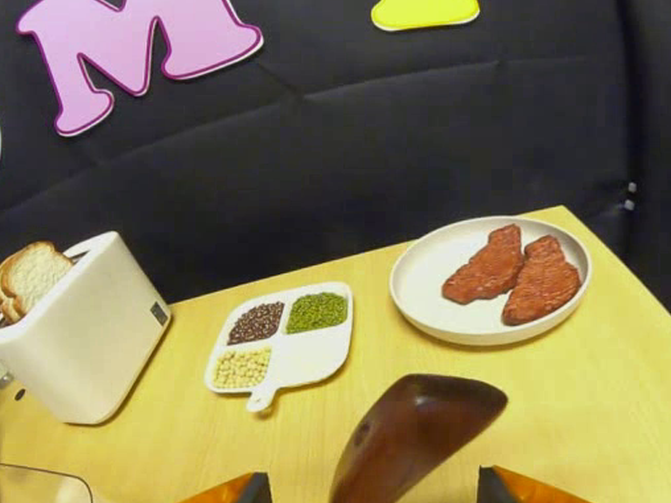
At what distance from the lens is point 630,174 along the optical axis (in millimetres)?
644

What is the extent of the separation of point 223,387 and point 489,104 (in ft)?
1.863

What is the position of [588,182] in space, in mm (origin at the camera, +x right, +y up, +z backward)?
(445, 151, -650)

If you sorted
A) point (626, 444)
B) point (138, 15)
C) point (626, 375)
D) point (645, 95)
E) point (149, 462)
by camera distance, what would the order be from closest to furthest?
point (626, 444) < point (626, 375) < point (149, 462) < point (138, 15) < point (645, 95)

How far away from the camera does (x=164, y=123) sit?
568 mm

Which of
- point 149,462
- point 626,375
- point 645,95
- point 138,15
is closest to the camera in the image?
point 626,375

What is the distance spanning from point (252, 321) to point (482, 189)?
0.428 m

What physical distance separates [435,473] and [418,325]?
0.506 feet

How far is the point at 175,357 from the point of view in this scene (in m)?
0.474

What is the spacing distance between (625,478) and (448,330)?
0.639 feet

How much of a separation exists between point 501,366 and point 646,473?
154 mm

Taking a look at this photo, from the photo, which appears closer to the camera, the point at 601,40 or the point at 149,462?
the point at 149,462

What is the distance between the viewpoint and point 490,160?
2.053ft

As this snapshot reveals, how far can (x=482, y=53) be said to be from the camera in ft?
1.790

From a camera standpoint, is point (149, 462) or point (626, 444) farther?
point (149, 462)

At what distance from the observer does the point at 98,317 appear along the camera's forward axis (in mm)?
424

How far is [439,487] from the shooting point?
0.740 ft

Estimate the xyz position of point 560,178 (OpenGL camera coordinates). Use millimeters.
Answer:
(381, 151, -645)

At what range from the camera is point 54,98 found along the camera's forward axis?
1.718ft

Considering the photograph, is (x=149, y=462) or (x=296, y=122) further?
(x=296, y=122)

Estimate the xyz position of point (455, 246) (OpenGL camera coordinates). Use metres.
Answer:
(0.137, 0.008, -0.475)

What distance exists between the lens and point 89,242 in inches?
19.25

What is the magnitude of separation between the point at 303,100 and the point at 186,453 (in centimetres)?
51.8
